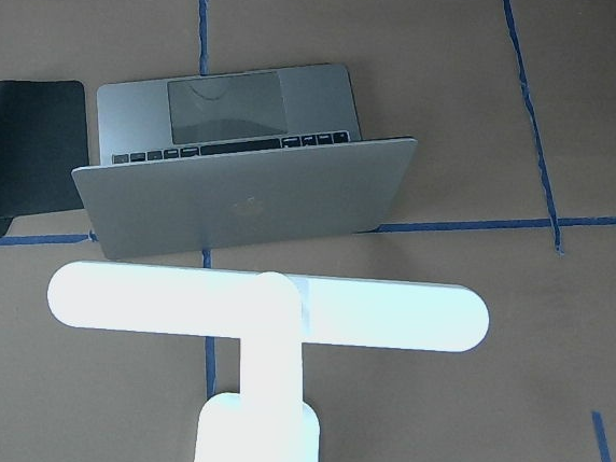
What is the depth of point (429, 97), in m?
0.92
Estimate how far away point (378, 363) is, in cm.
78.5
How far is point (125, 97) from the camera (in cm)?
88.6
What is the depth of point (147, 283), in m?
0.47
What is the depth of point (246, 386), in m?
0.43
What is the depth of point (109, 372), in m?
0.77
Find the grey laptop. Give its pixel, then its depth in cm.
(261, 161), 65.6 cm
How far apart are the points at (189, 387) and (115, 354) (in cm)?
8.4
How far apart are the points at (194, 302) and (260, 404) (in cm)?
7.4
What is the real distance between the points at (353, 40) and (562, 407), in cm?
48.5
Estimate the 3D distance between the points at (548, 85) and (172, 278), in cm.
64.6
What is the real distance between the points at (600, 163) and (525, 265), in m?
0.17
